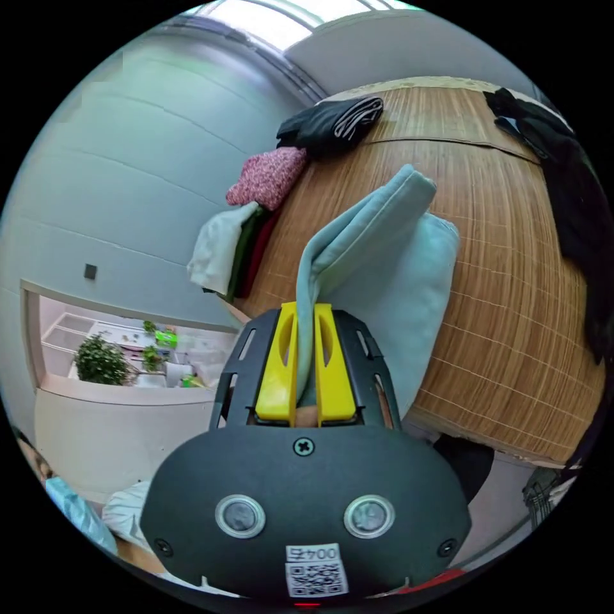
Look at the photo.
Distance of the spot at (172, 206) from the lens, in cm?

approx. 90 centimeters

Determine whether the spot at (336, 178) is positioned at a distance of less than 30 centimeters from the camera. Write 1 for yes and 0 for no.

0

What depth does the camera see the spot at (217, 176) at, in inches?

approx. 41 inches

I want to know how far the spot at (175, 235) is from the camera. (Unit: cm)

approx. 99 centimeters

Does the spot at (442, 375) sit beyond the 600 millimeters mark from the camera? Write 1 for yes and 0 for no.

0

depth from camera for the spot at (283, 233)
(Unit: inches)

approx. 24 inches

